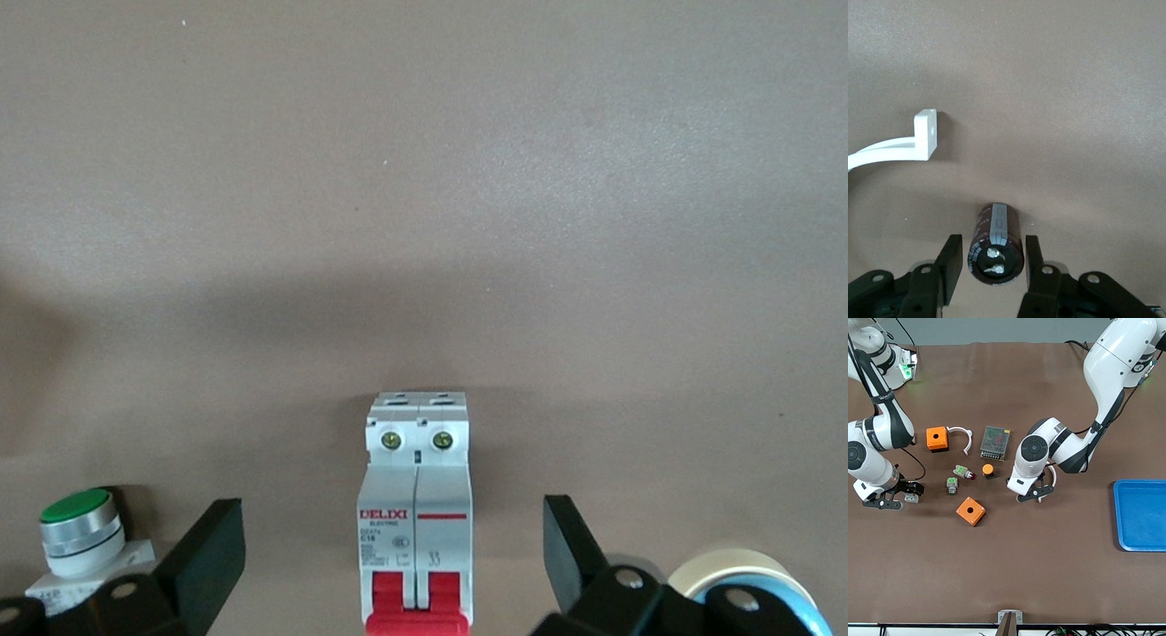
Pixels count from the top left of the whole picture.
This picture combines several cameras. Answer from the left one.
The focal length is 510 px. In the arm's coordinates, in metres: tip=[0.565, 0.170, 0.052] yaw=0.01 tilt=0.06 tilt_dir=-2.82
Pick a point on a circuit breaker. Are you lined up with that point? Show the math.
Circuit breaker: at (414, 503)
Going straight down, the gripper lands at: (392, 506)
Gap right in the picture ≈ 0.007 m
Gap up in the picture ≈ 0.003 m
Picture right, in the arm's axes = (cos(yaw), sin(yaw)) = (cos(0.01), sin(0.01)) = (1.000, 0.010)
Picture up, in the arm's axes = (-sin(yaw), cos(yaw)) = (-0.010, 1.000)
Move = gap right * picture right + gap up * picture up = 0.007 * (1.000, 0.010) + 0.003 * (-0.010, 1.000) = (0.007, 0.003) m
Target = tip + move = (0.565, 0.170) + (0.007, 0.003) = (0.572, 0.173) m
Distance to move = sqrt(0.007^2 + 0.003^2) = 0.008 m
Lined up (within 0.02 m)? 0.008 < 0.02, so yes
